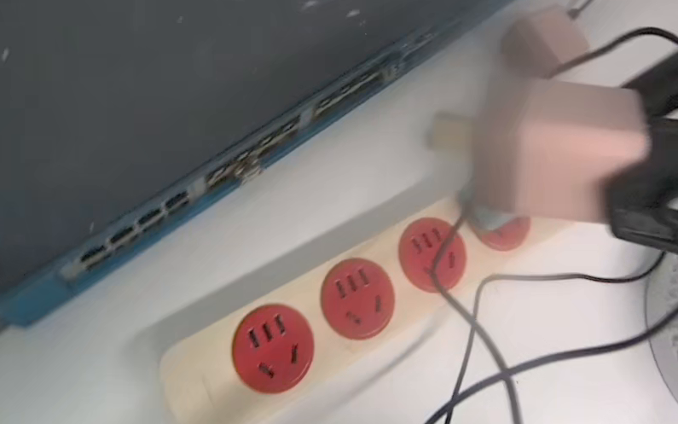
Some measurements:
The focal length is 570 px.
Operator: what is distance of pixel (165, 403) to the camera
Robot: Approx. 29.3 centimeters
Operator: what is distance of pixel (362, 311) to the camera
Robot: Approx. 28.6 centimeters
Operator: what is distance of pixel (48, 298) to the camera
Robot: Approx. 28.3 centimeters
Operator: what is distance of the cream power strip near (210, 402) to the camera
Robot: Approx. 26.8 centimeters
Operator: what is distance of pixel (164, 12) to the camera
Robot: Approx. 30.5 centimeters
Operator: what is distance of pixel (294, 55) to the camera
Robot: Approx. 30.7 centimeters
